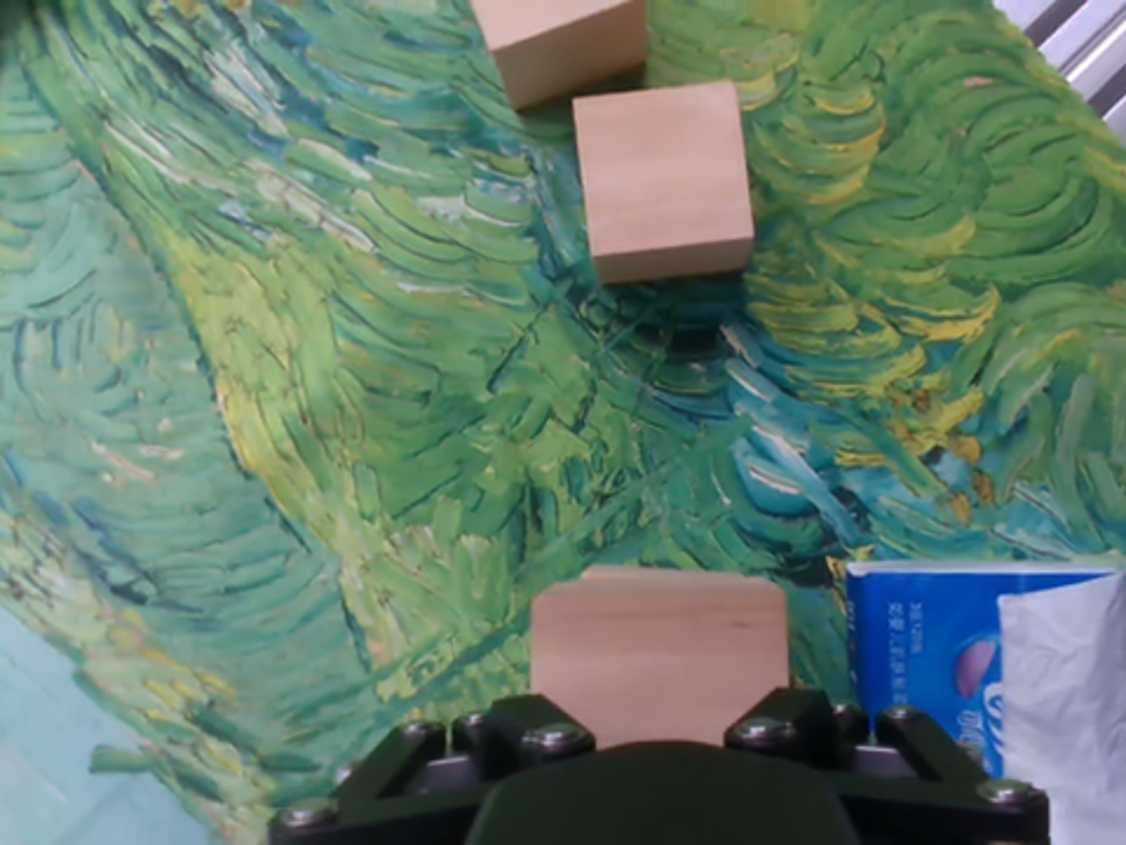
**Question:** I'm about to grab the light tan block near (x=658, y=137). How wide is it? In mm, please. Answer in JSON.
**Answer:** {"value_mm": 59}

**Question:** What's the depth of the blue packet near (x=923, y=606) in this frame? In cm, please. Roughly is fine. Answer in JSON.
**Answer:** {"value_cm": 38}

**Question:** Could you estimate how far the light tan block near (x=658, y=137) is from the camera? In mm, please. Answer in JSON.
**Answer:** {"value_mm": 386}

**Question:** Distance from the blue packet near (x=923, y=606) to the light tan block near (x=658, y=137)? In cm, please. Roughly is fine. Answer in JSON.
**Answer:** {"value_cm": 20}

